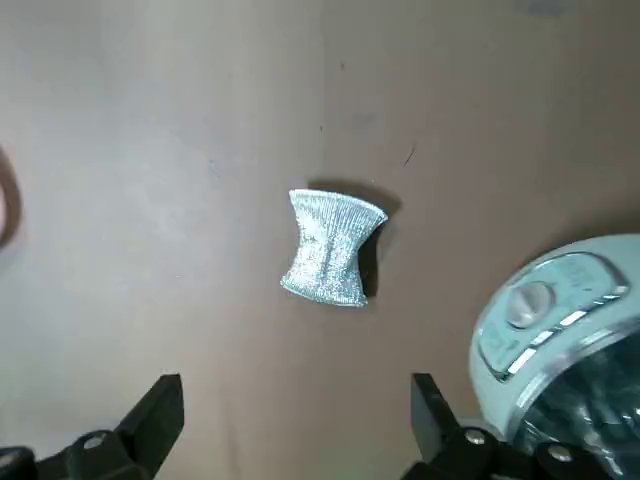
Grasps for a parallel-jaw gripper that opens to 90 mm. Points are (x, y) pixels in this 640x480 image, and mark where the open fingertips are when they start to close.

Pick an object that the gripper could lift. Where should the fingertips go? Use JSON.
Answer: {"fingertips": [[290, 239], [370, 254]]}

